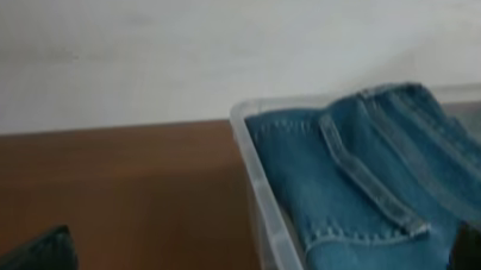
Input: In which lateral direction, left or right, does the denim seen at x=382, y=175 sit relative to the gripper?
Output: right
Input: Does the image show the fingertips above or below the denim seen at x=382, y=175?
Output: below
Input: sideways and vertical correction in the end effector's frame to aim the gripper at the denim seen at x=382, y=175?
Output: right 8.4 centimetres and down 9.4 centimetres
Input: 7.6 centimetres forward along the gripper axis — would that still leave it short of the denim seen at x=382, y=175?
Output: yes
